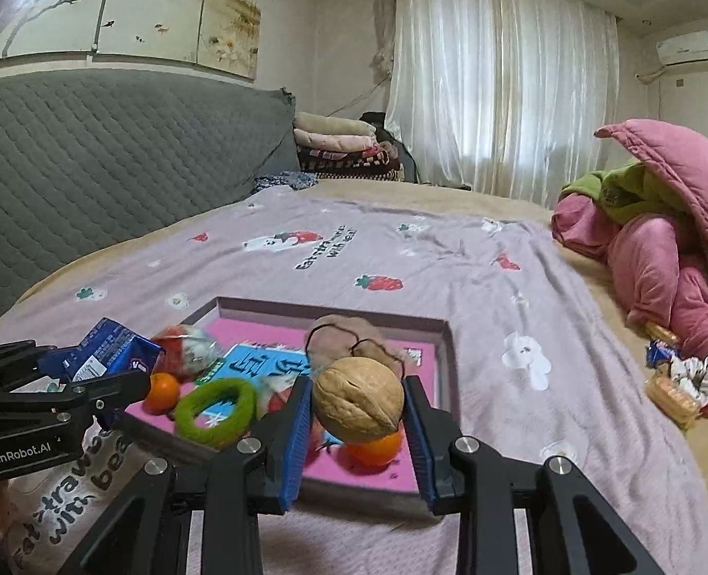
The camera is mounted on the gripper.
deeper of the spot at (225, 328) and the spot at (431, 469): the spot at (225, 328)
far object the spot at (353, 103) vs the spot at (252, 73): the spot at (353, 103)
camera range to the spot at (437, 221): 82 centimeters
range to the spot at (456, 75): 216 centimeters
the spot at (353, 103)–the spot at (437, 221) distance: 225 centimeters
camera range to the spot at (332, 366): 11 centimeters
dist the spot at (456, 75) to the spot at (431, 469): 294 centimeters
